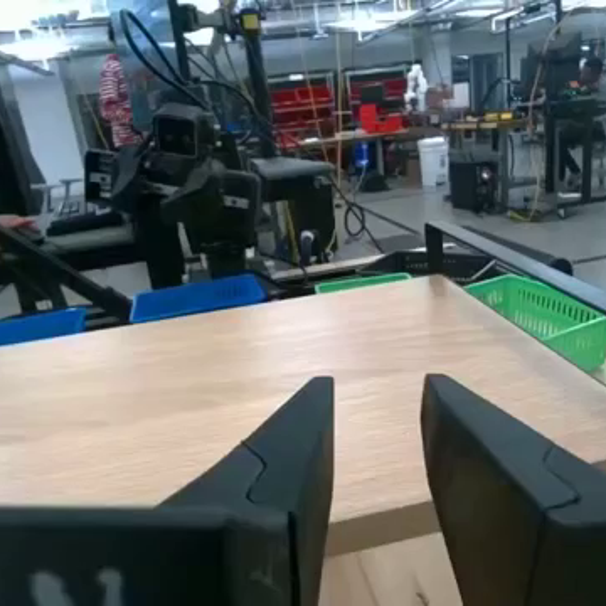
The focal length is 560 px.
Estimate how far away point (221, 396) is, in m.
0.26
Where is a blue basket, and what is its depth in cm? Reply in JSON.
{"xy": [238, 292], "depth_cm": 76.6}
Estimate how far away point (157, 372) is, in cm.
29.4
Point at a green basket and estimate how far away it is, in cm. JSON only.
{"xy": [563, 322], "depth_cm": 55.7}
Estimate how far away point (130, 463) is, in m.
0.22
